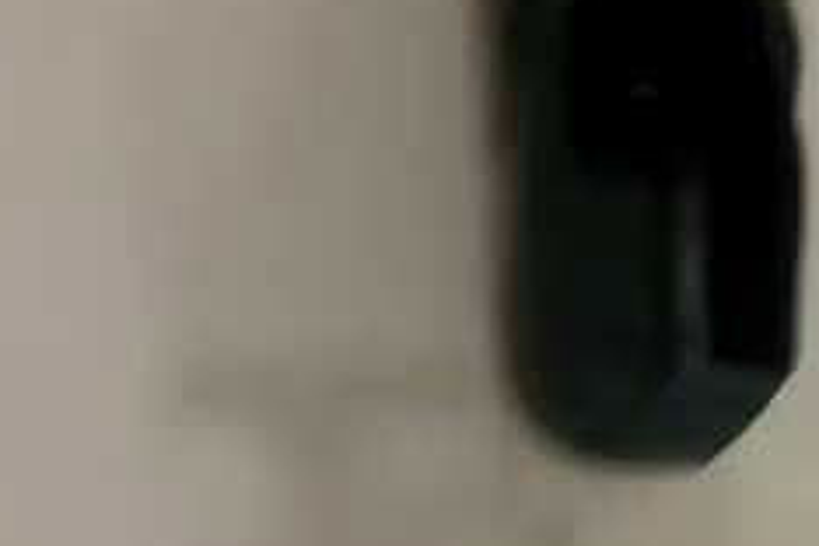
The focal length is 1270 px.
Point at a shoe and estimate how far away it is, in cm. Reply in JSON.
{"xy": [638, 12], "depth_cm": 29.8}
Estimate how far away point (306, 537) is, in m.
0.357
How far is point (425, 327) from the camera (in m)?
0.365
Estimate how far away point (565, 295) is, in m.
0.299
